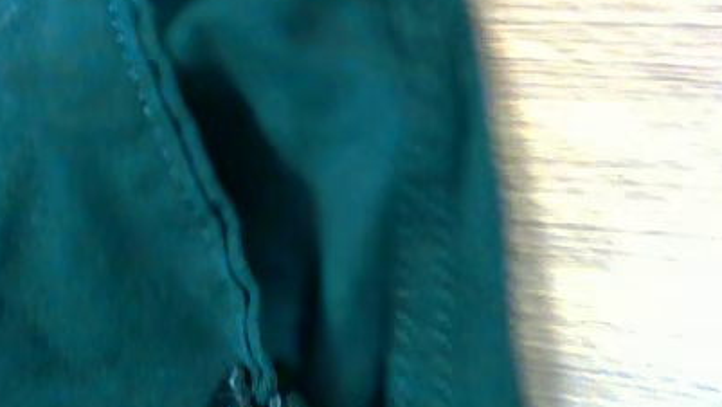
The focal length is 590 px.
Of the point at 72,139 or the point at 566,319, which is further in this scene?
the point at 72,139

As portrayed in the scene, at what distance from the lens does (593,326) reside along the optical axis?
0.308 feet

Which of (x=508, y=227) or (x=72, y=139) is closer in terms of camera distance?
(x=508, y=227)

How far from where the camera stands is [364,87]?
0.11 metres

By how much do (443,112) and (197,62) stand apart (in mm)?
50

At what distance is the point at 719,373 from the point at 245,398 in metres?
0.07

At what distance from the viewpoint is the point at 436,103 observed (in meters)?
0.11

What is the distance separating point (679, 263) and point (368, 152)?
50 millimetres

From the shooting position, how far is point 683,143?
0.317 ft

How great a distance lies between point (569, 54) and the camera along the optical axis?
0.10m

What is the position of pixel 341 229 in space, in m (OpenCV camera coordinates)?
(-0.004, 0.005, 0.105)

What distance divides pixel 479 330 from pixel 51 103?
0.10 m

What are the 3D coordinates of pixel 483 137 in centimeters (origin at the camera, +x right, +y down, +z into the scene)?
(2.0, -1.1, 10.3)

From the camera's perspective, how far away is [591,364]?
93 mm

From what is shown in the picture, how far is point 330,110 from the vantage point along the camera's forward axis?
0.11 metres

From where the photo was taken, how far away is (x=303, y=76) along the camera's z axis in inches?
4.36

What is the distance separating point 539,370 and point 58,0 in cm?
12.4

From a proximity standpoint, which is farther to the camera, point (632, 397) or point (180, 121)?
point (180, 121)

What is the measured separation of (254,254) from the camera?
0.353 feet

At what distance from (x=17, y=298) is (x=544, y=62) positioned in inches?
4.50

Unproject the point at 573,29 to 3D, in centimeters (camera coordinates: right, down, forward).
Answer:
(3.5, -2.9, 10.3)
